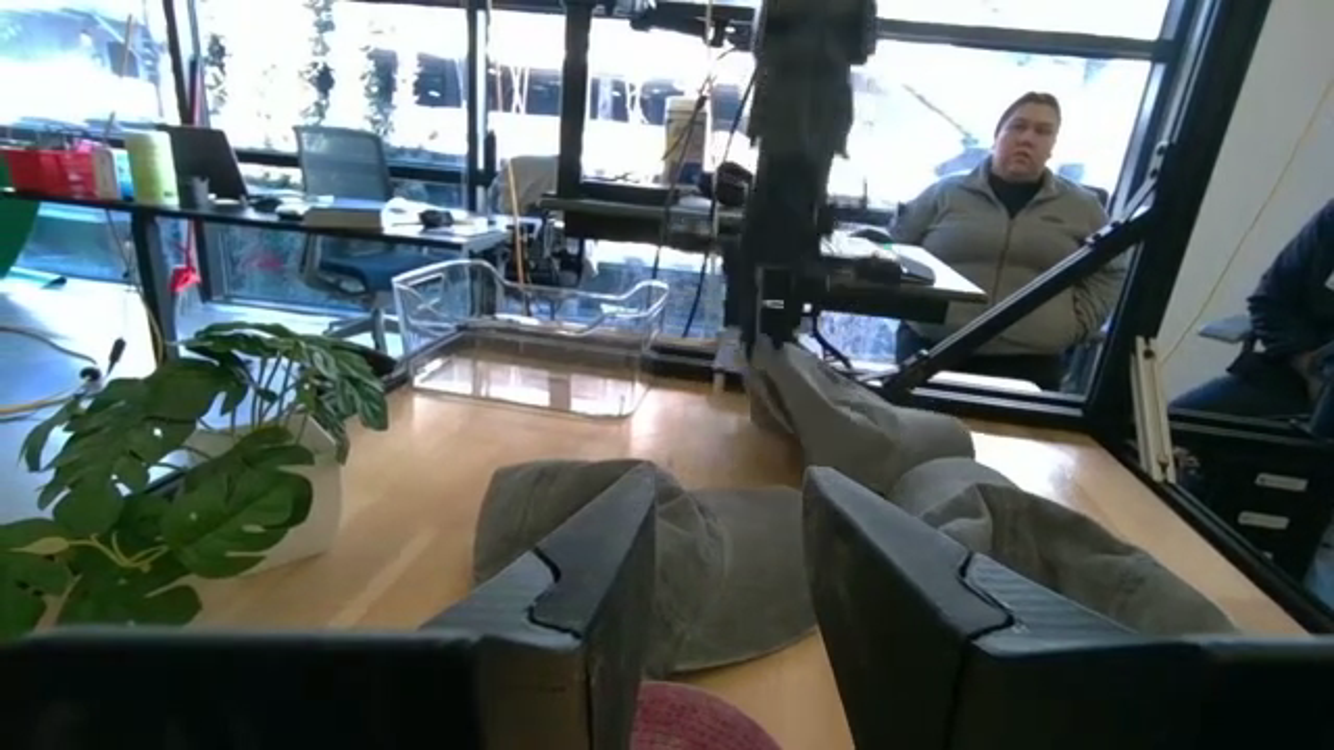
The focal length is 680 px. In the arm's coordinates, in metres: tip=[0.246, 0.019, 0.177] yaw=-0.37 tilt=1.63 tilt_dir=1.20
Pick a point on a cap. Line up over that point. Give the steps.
Cap: pixel (734, 613)
Spot straight below the gripper: below the image
Error right in the image: about 0.041 m
Error up in the image: about 0.209 m
Image right, in the arm's axes = (cos(yaw), sin(yaw)) = (cos(-0.37), sin(-0.37)) = (0.932, -0.362)
Image up, in the arm's axes = (-sin(yaw), cos(yaw)) = (0.362, 0.932)
Move = error right * image right + error up * image up = 0.041 * (0.932, -0.362) + 0.209 * (0.362, 0.932) = (0.114, 0.180) m
Goal = tip + move = (0.246, 0.019) + (0.114, 0.180) = (0.360, 0.199) m
Distance to move = sqrt(0.114^2 + 0.180^2) = 0.213 m
Lined up before moving (within 0.02 m)? 0.213 >= 0.02, so no
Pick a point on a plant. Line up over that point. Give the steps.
Plant: pixel (136, 532)
Spot straight below the gripper: below the image
Error right in the image: about -0.248 m
Error up in the image: about 0.180 m
Image right, in the arm's axes = (cos(yaw), sin(yaw)) = (cos(-0.37), sin(-0.37)) = (0.932, -0.362)
Image up, in the arm's axes = (-sin(yaw), cos(yaw)) = (0.362, 0.932)
Move = error right * image right + error up * image up = -0.248 * (0.932, -0.362) + 0.180 * (0.362, 0.932) = (-0.166, 0.258) m
Goal = tip + move = (0.246, 0.019) + (-0.166, 0.258) = (0.080, 0.277) m
Distance to move = sqrt((-0.166)^2 + 0.258^2) = 0.307 m
Lined up before moving (within 0.02 m)? 0.307 >= 0.02, so no
